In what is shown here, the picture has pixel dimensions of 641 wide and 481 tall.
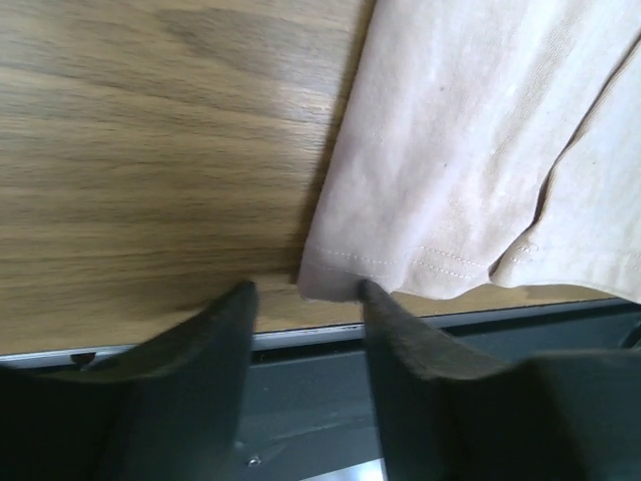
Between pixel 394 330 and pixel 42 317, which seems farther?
pixel 42 317

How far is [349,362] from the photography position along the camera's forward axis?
0.657ft

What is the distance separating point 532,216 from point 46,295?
190 mm

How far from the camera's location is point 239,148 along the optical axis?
0.379 ft

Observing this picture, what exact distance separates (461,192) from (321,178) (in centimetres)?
6.1

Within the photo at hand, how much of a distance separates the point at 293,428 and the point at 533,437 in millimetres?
208

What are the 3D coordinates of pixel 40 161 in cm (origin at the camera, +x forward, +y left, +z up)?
(9.8, 7.2, 2.1)

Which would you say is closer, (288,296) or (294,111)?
(294,111)

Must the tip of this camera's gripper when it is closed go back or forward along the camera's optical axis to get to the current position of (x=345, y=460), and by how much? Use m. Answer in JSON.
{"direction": "forward", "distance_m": 0.119}

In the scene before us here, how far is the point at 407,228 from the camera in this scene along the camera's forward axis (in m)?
0.151

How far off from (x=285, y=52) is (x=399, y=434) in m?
0.095

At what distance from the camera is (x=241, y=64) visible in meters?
0.102

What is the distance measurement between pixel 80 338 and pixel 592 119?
214mm

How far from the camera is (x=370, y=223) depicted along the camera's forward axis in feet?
0.481

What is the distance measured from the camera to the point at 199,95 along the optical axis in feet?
0.337

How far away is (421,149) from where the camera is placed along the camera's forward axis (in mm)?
135

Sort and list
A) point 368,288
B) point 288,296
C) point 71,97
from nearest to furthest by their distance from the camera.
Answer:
1. point 71,97
2. point 368,288
3. point 288,296

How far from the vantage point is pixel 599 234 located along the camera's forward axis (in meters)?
0.214

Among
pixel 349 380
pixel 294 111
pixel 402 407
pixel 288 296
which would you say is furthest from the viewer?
pixel 349 380

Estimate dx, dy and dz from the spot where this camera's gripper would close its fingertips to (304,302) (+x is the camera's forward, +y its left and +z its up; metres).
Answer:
(0.016, 0.002, -0.007)

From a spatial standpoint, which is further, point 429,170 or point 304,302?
point 304,302

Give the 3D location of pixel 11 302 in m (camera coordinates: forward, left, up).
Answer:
(0.118, 0.095, -0.017)

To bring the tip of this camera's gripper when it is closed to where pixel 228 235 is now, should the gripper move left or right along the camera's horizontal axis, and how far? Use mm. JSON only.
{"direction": "left", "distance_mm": 26}

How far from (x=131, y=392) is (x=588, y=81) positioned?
0.587ft

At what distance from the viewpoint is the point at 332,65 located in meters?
0.111

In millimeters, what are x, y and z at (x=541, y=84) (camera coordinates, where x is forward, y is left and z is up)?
(140, -79, 58)

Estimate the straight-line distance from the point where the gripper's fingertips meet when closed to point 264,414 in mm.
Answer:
89
